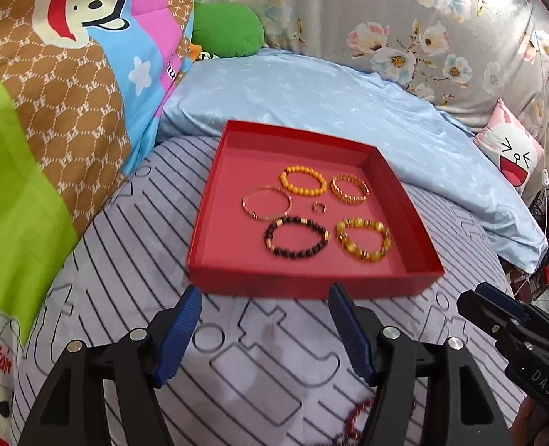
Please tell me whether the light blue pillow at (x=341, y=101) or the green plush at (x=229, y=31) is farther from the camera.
the green plush
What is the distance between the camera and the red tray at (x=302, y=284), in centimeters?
approx. 17.9 centimeters
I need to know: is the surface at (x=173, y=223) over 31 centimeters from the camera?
no
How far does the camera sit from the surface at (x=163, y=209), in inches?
approx. 9.7 inches
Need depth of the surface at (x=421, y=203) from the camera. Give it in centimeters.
approx. 35.3 centimeters
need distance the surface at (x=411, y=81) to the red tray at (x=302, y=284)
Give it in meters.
approx. 1.197 meters
